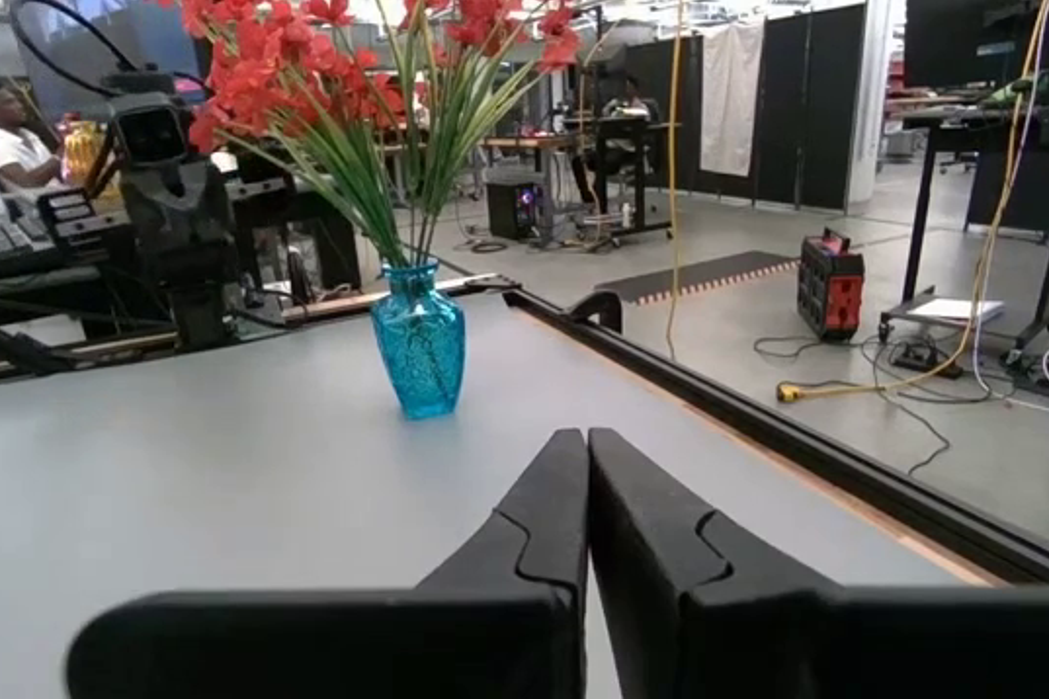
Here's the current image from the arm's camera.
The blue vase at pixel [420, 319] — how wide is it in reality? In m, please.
~0.073 m
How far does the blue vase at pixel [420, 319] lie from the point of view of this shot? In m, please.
~0.520 m
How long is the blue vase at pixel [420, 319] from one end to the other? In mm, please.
~127 mm
